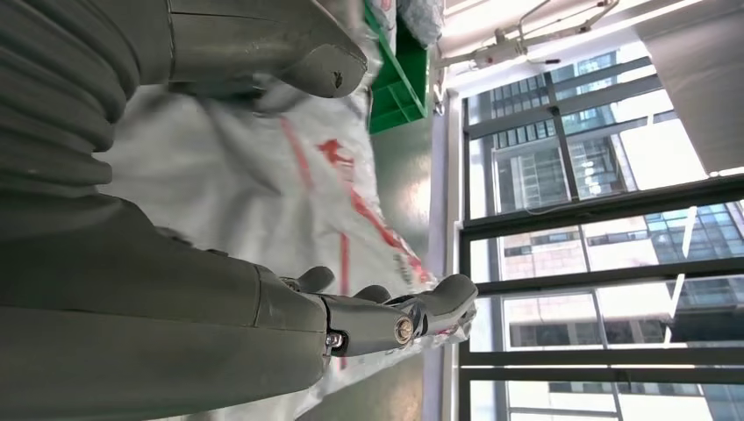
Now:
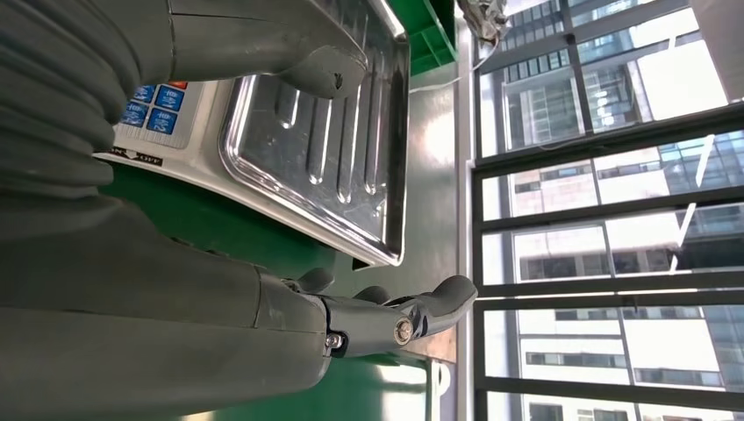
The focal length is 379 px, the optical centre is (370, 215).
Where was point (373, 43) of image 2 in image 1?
hidden
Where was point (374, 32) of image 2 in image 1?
hidden
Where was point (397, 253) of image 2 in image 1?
hidden
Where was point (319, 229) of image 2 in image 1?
hidden
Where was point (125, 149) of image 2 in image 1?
out of view
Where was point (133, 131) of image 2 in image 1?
out of view
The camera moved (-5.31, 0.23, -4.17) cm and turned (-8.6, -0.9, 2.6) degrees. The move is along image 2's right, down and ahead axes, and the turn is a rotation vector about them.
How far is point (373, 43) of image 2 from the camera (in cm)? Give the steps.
Match in image 1: hidden, so can't triangulate
Estimated depth ≈ 45.1 cm
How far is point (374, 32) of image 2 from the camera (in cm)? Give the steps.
Match in image 1: hidden, so can't triangulate
Estimated depth ≈ 45.8 cm
